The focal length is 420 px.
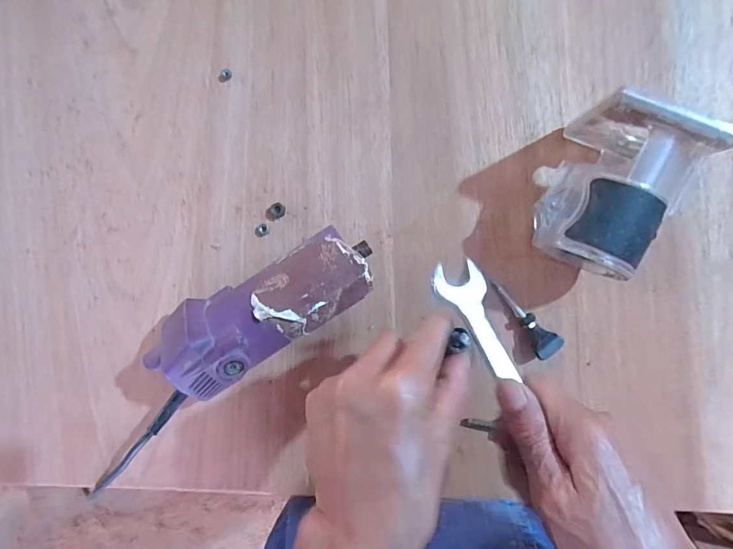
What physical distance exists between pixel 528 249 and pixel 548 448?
0.185 m

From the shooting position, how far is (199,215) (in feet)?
1.239

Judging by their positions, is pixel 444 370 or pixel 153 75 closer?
pixel 444 370

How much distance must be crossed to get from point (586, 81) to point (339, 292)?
0.274 meters

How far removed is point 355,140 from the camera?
375 mm

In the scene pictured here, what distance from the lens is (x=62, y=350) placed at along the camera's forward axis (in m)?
0.377

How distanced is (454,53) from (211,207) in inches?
9.99

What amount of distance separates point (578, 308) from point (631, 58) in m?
0.210

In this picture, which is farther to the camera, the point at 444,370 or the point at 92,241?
the point at 92,241

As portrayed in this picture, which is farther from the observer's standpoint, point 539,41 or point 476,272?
point 539,41

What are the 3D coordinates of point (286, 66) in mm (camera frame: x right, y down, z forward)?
(-74, -191, 379)

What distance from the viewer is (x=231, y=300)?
328mm

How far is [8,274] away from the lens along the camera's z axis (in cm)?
37.6

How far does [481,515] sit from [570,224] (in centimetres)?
22.2

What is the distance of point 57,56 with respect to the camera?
38.1 cm

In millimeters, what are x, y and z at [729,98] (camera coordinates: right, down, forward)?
(291, -143, 371)

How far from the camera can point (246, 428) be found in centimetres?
37.2

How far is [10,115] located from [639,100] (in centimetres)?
53.4

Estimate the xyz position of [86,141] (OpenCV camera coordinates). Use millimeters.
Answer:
(-271, -129, 381)

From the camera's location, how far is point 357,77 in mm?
376

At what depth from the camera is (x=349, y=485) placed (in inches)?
8.31
